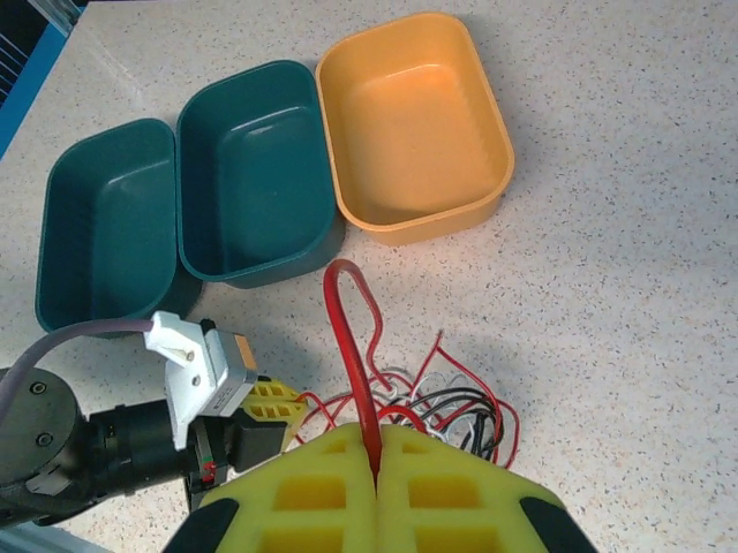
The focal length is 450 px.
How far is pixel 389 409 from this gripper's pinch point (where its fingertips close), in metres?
0.310

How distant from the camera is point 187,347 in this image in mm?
278

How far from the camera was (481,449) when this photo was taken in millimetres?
375

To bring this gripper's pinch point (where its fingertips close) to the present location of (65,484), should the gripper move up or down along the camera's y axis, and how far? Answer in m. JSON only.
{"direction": "down", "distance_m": 0.075}

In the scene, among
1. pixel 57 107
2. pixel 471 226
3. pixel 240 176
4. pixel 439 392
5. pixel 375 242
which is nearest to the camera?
pixel 439 392

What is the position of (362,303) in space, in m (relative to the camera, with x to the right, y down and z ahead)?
(-0.008, 0.022, 0.447)

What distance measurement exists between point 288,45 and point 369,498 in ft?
2.109

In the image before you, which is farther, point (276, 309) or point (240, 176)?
point (240, 176)

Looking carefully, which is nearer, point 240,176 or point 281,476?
point 281,476

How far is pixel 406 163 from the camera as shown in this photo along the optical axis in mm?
486

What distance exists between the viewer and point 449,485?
7.2 centimetres

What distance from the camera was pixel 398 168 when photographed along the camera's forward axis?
486 millimetres

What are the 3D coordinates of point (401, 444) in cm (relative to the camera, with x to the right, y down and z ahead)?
(0.6, 2.9, 8.1)

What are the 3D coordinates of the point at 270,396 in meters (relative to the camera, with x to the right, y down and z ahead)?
(-0.076, 0.088, 0.343)

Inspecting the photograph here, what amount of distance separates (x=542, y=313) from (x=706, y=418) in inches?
5.70

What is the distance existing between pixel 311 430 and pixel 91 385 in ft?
0.853

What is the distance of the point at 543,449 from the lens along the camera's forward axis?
0.368 meters

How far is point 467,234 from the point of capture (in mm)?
447

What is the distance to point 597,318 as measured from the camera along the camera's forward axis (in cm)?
39.3

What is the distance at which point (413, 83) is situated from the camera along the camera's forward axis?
52.1cm

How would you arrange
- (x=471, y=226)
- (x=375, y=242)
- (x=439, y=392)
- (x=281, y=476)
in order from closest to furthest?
(x=281, y=476), (x=439, y=392), (x=471, y=226), (x=375, y=242)

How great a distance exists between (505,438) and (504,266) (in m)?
0.155

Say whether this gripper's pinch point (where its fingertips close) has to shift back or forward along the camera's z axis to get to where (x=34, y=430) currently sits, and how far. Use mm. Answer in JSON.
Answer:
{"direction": "forward", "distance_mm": 125}

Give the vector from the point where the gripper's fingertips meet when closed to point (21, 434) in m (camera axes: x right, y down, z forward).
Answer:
(-0.169, 0.039, 0.121)

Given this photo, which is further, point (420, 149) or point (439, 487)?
point (420, 149)

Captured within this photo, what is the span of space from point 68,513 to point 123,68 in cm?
62.9

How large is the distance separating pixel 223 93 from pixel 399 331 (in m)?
0.339
